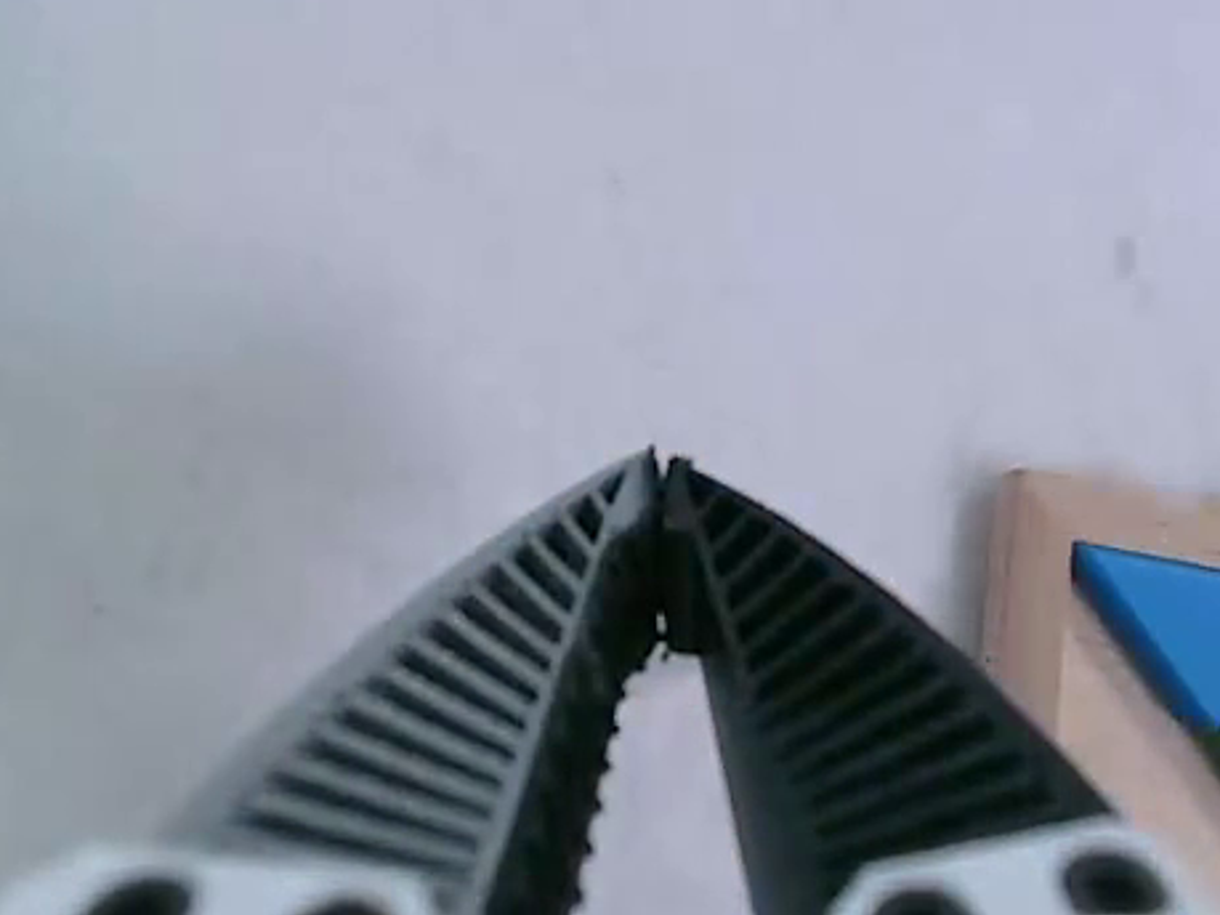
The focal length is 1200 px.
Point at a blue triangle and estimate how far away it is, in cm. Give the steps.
Location: (1213, 637)
Opposite edges: (1185, 718), (1215, 569)
Span in pixels = sqrt((1215 - 1185)**2 + (718 - 569)**2) = 152 px
Real span ~ 2.3 cm
Distance = focal length * real span / span in pixels = 1200 * 2.3 / 152 = 18.2 cm
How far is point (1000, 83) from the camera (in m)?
0.22
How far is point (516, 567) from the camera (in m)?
0.11
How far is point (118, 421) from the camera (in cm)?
17.6
